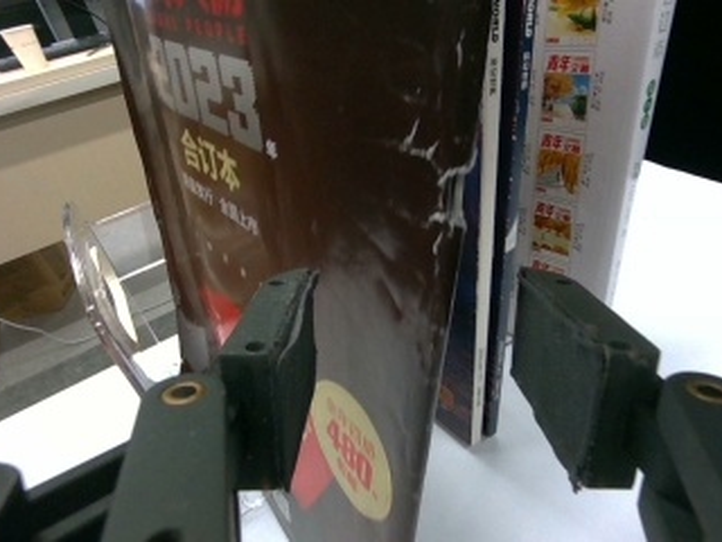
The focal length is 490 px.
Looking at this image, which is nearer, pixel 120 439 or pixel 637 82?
pixel 637 82

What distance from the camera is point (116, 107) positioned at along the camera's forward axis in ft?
4.316

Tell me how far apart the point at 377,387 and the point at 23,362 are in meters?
1.739

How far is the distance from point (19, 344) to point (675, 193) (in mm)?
1834

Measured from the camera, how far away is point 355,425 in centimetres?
14.6

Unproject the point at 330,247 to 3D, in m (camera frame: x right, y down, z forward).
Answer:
(-0.008, -0.006, 0.134)

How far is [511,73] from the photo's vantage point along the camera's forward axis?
0.165 metres

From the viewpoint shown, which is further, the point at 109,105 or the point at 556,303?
the point at 109,105

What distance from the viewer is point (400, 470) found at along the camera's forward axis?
5.15 inches

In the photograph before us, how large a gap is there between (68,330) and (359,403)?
175.0 cm

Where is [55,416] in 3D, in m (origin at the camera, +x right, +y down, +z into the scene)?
(-0.217, 0.104, 0.352)

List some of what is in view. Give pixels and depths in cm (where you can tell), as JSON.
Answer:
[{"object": "magazine", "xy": [350, 170], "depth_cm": 11.7}, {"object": "clear acrylic stand", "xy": [93, 281]}]

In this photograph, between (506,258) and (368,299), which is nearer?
(368,299)

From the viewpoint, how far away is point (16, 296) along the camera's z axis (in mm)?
1674

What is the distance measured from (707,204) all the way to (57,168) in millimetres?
1439

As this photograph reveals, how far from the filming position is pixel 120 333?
0.212 metres

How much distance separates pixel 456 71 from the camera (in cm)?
8.5

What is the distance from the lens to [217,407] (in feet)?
0.212
